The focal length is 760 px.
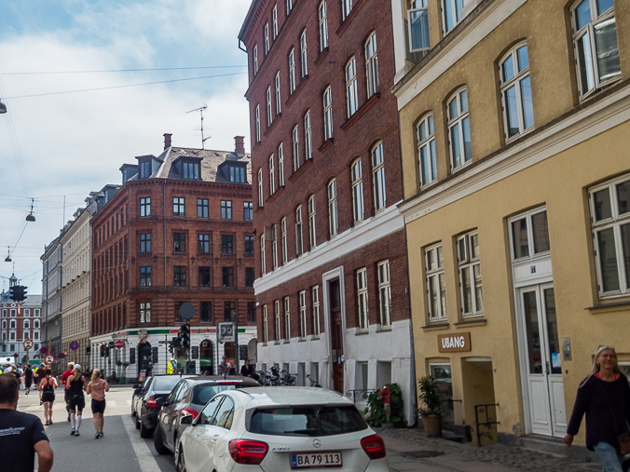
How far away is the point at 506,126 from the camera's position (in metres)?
14.1

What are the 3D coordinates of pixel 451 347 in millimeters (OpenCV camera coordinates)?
(2767, 2276, 15683)

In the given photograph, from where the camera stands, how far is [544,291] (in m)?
12.9

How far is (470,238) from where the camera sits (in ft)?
50.7

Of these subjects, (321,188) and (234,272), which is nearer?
(321,188)

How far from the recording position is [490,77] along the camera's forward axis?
14.4 meters

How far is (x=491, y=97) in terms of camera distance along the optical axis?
14.4 m

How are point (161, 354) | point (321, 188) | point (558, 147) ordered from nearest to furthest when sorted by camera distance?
1. point (558, 147)
2. point (321, 188)
3. point (161, 354)

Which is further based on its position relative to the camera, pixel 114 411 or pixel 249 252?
pixel 249 252

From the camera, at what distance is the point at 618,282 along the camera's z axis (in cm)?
1103

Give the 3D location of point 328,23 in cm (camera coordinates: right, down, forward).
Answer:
(42, -686, 2466)

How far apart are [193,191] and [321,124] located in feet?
130

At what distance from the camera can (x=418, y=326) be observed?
1747 cm

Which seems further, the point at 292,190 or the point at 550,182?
the point at 292,190

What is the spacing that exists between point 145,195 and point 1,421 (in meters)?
59.4

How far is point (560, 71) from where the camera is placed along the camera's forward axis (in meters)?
12.2

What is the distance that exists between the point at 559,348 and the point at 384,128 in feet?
29.5

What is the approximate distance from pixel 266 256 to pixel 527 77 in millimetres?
20722

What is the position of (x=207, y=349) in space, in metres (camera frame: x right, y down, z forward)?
(-8.70, 9.17, 60.98)

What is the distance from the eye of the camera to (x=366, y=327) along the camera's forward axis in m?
21.4

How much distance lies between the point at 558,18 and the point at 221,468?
29.1 feet

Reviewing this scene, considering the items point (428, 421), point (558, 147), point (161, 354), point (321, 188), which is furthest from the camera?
point (161, 354)

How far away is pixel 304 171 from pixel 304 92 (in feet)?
9.35
